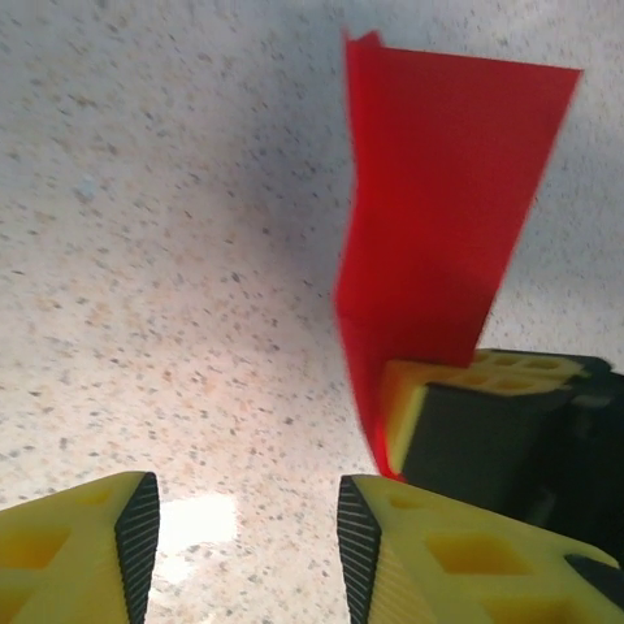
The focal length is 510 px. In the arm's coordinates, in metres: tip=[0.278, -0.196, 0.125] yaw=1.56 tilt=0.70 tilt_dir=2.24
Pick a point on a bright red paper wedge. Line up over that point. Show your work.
Bright red paper wedge: at (454, 133)
Spot straight below the gripper: (81, 388)
Gap right in the image ≈ 0.088 m
Gap up in the image ≈ 0.085 m
Image right, in the arm's axes = (cos(yaw), sin(yaw)) = (cos(1.56), sin(1.56)) = (0.011, 1.000)
Image up, in the arm's axes = (-sin(yaw), cos(yaw)) = (-1.000, 0.011)
Move = gap right · image right + gap up · image up = 0.088 · (0.011, 1.000) + 0.085 · (-1.000, 0.011) = (-0.084, 0.089) m
Target = tip + move = (0.278, -0.196) + (-0.084, 0.089) = (0.194, -0.107) m
Length of the move = √((-0.084)² + 0.089²) = 0.122 m
Lined up before moving (within 0.02 m)? 0.122 ≥ 0.02, so no
